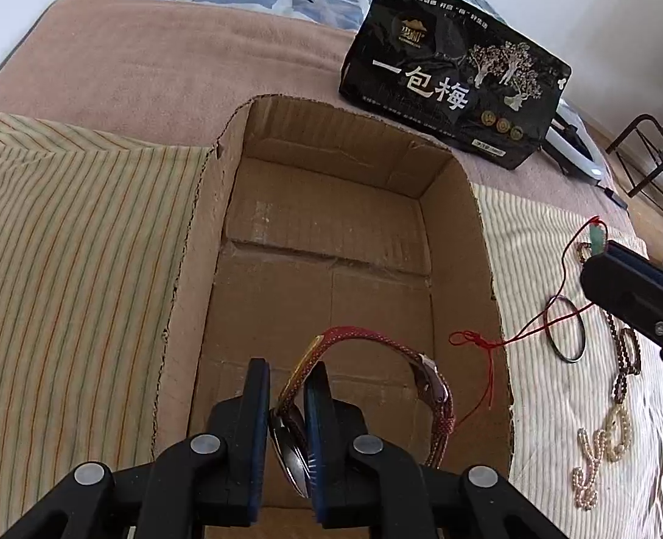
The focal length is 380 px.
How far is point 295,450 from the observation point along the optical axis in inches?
4.27

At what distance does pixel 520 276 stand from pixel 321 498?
0.319 m

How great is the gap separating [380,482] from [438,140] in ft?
1.264

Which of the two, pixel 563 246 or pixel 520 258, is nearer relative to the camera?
pixel 520 258

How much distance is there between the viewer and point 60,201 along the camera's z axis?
0.207 m

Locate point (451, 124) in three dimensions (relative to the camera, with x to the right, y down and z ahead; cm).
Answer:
(13.2, -15.4, 37.0)

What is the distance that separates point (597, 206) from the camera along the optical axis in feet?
1.567

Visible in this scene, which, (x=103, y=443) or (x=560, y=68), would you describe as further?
(x=560, y=68)

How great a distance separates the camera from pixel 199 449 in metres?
0.072

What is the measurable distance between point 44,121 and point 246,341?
0.254 m

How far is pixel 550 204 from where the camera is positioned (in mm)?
417

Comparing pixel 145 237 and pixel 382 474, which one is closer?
pixel 382 474

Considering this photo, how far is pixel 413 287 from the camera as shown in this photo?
10.59 inches

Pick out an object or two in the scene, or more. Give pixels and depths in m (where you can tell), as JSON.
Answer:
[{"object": "striped cloth", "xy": [38, 282], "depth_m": 0.180}, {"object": "open cardboard box", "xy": [331, 234], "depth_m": 0.265}, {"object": "bed", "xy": [136, 51], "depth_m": 0.309}, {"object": "thin black ring", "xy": [565, 329]}, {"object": "watch", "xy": [294, 441], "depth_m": 0.109}]

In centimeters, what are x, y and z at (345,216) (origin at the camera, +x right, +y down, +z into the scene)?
(1.1, -3.9, 27.7)

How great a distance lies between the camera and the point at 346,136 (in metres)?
0.266

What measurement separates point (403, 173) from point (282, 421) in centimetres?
23.0

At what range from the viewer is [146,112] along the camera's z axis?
27.3cm
